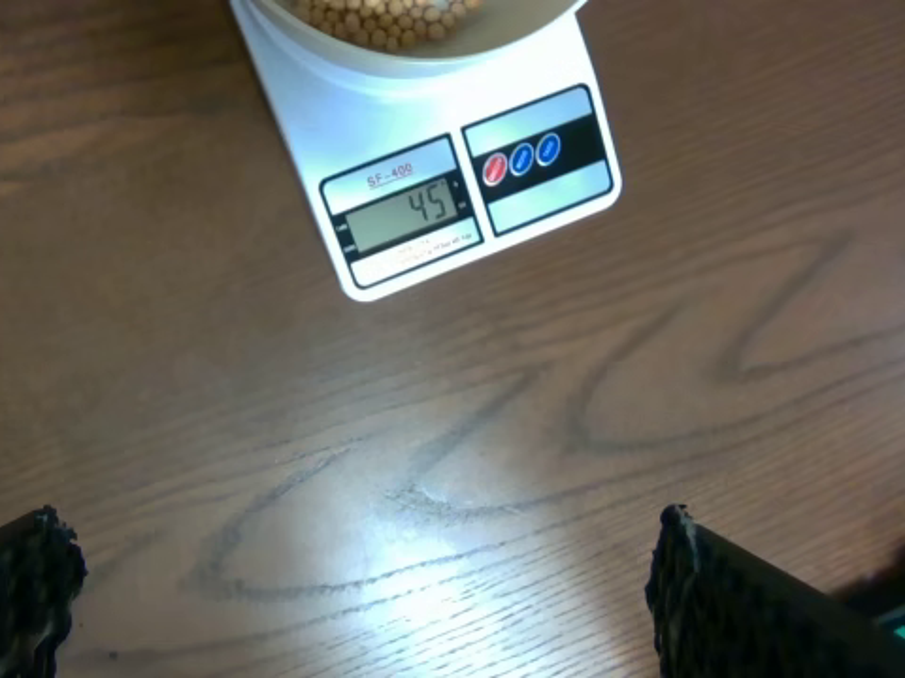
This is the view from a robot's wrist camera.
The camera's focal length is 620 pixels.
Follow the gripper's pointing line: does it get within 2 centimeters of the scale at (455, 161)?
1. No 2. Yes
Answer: 1. No
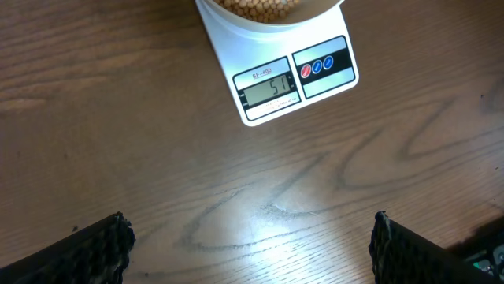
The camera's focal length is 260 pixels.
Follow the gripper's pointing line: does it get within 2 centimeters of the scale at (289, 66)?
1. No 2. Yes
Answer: 1. No
